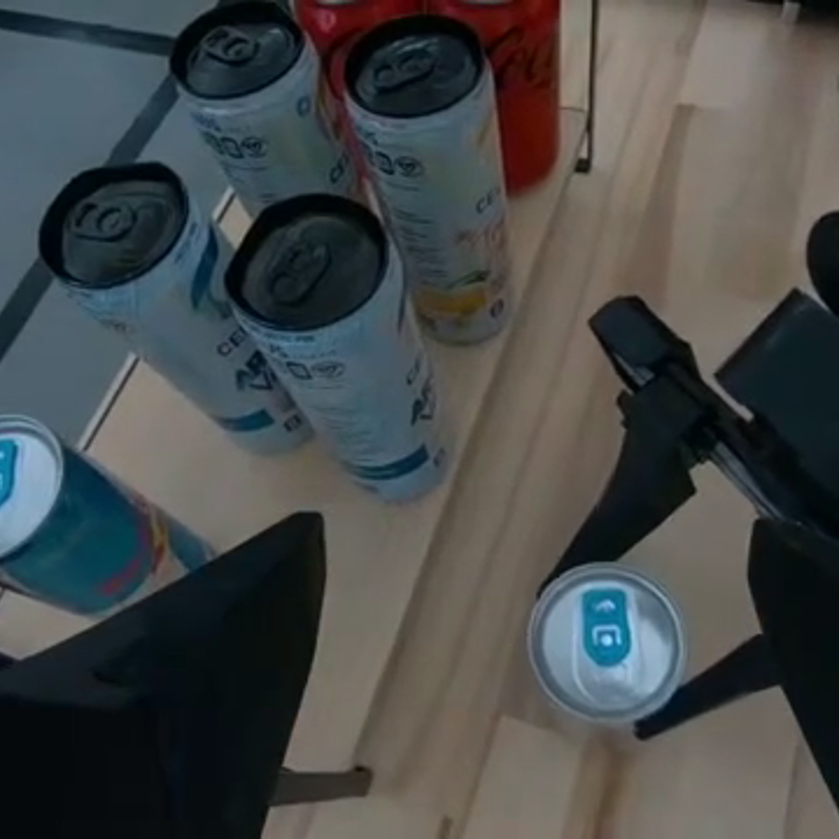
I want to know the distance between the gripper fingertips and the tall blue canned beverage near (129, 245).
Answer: It measures 21.3 cm.
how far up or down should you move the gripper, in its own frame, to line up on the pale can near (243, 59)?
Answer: Move 9.1 cm up.
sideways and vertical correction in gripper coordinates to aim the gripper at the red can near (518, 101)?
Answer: You'd move 0.3 cm right and 8.1 cm up.
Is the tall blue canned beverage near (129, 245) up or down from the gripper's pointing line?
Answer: The gripper should go up.
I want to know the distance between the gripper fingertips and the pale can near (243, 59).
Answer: It measures 26.8 cm.
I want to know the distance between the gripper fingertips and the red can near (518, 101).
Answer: It measures 33.2 cm.
